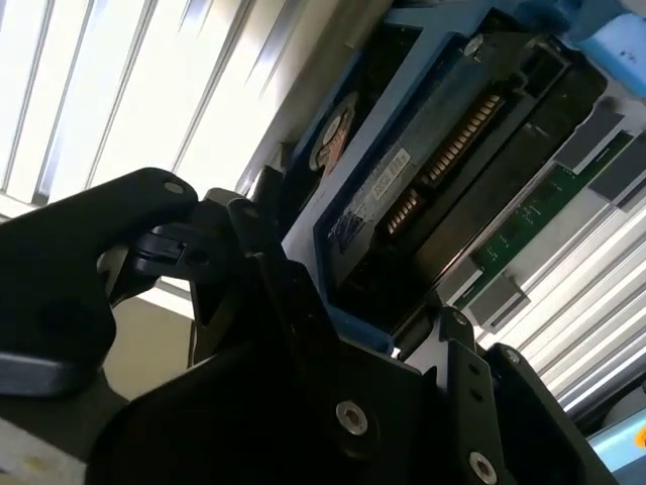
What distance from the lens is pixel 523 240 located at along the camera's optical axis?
9.37 inches

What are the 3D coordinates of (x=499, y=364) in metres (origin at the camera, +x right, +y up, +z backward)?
(0.051, -0.036, -0.115)

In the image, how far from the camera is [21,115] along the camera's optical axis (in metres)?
0.216

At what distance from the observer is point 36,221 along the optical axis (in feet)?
0.248

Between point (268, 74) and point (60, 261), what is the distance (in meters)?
0.168

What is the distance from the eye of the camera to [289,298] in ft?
0.287

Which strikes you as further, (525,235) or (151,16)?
(525,235)

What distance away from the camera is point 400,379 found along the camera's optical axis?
0.092 m

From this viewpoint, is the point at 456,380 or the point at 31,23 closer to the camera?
the point at 456,380

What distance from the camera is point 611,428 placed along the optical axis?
1.084ft

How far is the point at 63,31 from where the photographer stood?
196 mm

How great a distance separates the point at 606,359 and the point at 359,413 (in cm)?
36.6

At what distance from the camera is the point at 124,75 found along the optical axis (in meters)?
0.208

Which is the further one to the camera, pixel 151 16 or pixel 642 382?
pixel 642 382

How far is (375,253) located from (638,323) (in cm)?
33.3

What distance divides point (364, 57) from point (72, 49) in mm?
148

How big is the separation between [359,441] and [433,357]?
0.047m

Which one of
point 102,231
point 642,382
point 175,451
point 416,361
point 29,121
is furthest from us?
point 642,382

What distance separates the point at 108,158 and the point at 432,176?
209mm

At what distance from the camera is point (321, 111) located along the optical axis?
208 mm

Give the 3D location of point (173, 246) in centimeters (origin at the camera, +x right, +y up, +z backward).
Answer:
(-3.6, -0.1, -9.7)

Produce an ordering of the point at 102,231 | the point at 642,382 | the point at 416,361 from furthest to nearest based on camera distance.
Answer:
the point at 642,382 → the point at 416,361 → the point at 102,231

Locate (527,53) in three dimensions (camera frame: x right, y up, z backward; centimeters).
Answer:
(3.7, 3.4, -7.1)
